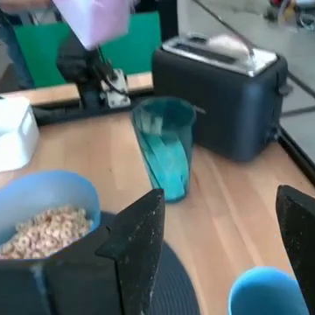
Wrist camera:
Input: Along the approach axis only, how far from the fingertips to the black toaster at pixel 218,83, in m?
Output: around 0.369 m
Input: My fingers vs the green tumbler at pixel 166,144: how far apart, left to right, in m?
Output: left by 0.040 m
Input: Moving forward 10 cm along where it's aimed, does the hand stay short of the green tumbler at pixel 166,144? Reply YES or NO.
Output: YES
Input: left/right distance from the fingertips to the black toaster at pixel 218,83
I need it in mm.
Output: right by 36 mm
